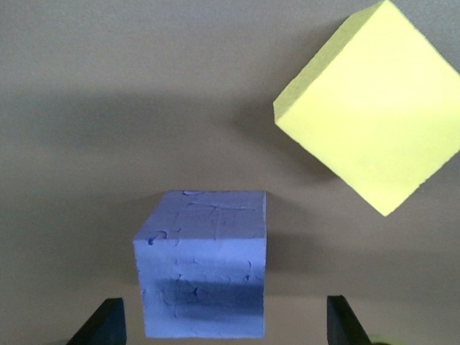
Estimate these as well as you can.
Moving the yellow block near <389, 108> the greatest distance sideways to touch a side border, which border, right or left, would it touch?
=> left
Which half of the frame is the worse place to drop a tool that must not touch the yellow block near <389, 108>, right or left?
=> right
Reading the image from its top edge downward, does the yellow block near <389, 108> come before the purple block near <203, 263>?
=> yes
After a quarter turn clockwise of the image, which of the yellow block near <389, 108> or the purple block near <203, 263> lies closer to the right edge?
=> the yellow block
